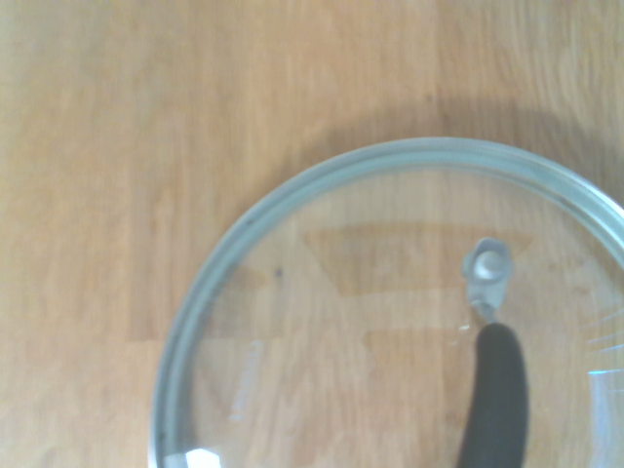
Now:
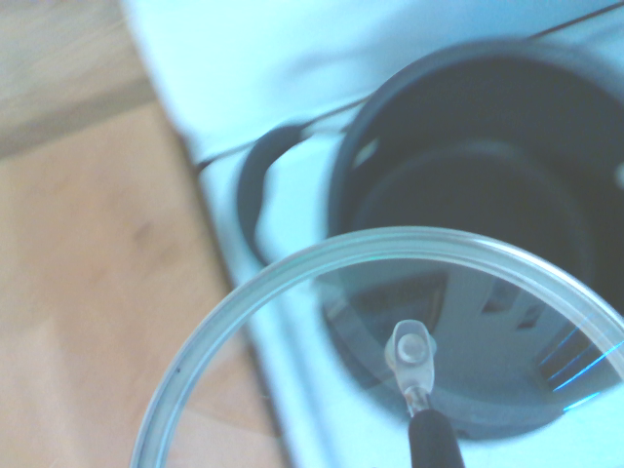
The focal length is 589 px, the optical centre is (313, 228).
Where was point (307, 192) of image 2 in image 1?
out of view
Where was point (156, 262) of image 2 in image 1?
out of view
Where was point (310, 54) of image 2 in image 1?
out of view
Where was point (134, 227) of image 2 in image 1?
out of view
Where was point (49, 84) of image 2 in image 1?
out of view
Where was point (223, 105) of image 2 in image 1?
out of view
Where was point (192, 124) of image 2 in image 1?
out of view
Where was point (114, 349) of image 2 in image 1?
out of view
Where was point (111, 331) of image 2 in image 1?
out of view
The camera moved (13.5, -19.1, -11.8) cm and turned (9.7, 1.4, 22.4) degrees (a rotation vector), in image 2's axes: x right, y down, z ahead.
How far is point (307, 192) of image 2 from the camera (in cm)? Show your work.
Match in image 1: out of view, so can't triangulate
Depth ≈ 36.9 cm
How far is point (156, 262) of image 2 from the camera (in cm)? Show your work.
Match in image 1: out of view, so can't triangulate
Depth ≈ 34.6 cm
